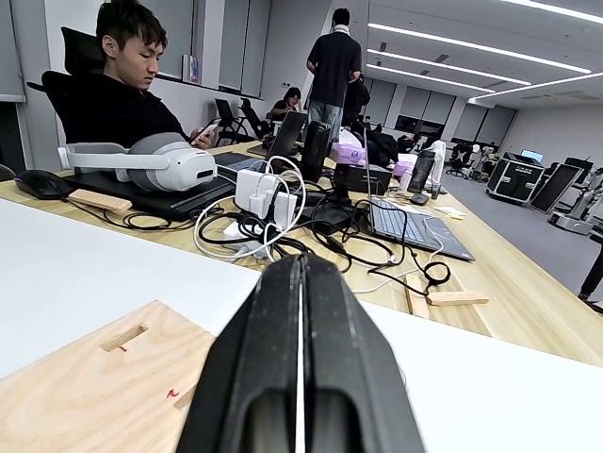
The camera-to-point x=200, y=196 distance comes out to 619 mm.
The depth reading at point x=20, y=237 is 383 mm.
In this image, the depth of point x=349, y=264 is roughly 537 mm.
